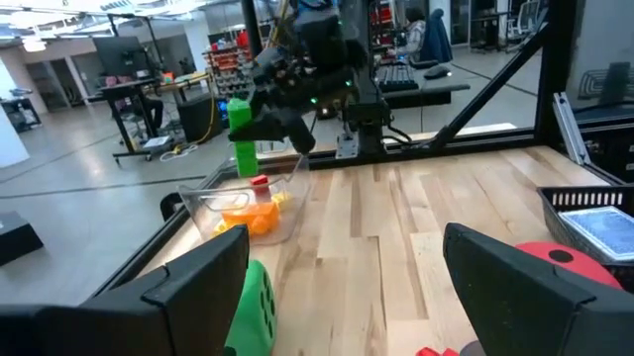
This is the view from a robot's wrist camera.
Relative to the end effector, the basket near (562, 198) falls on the right.
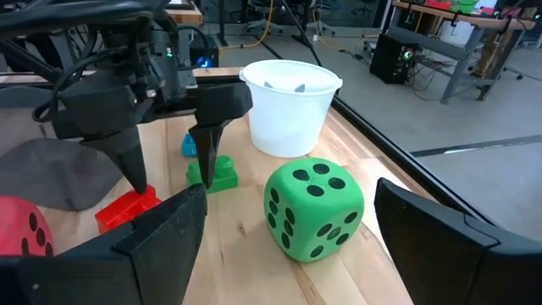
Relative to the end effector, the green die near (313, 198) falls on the right.
